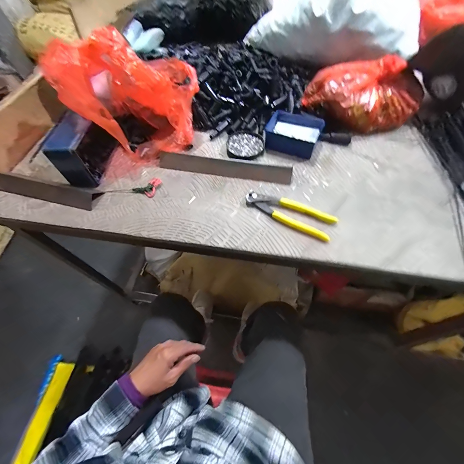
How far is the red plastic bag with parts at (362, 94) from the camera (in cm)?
54.9
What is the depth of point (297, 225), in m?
0.430
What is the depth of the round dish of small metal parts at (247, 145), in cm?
54.5
